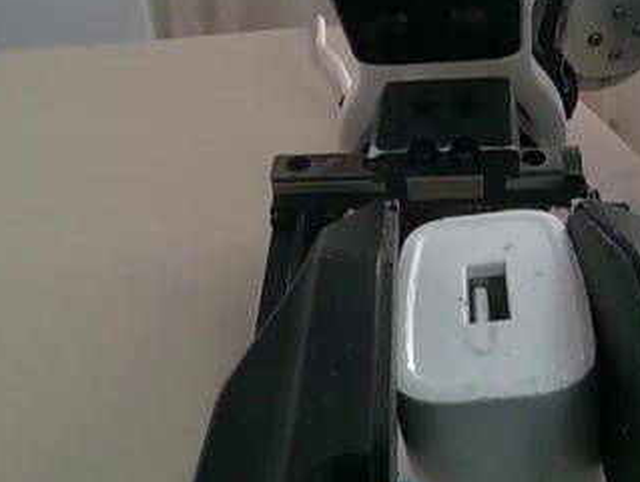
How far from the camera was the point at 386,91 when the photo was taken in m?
0.202

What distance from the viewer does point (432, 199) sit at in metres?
0.189

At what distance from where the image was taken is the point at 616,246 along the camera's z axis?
8.0 centimetres

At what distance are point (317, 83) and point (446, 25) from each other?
32.4 centimetres

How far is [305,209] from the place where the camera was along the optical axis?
19.5cm

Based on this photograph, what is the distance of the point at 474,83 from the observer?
197mm

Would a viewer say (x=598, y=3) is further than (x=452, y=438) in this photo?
Yes

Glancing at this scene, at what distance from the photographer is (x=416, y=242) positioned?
0.096 meters

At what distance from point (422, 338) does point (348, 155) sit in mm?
126

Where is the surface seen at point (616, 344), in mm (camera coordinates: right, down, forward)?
(29, 10, 75)

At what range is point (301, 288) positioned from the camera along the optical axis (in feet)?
0.266

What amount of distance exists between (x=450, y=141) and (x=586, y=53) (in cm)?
10.7

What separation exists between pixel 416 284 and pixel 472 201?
10.4 centimetres

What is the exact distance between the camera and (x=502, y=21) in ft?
0.556

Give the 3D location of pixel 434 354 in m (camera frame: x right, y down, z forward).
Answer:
(0.012, 0.011, 0.080)

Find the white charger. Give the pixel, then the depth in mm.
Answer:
[492,368], 77 mm
